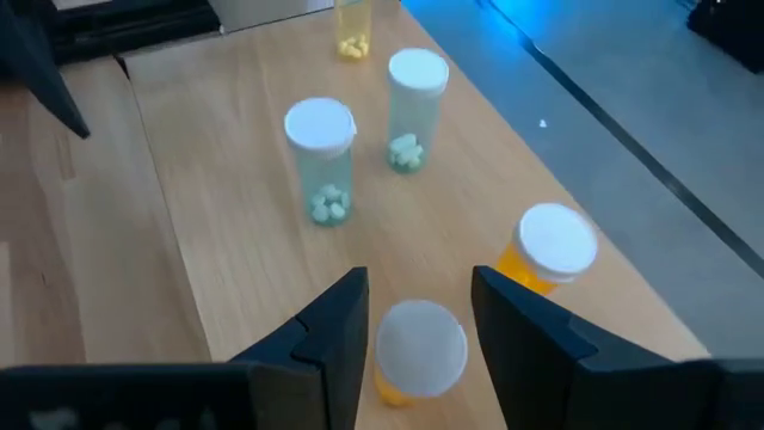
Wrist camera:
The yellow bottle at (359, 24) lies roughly 0.193 metres from the fingertips.
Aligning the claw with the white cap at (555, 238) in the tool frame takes 0.044 metres to the right and 0.004 metres up.
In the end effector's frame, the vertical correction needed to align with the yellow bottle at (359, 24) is 0.083 metres up.
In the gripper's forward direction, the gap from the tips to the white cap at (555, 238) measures 0.021 metres.
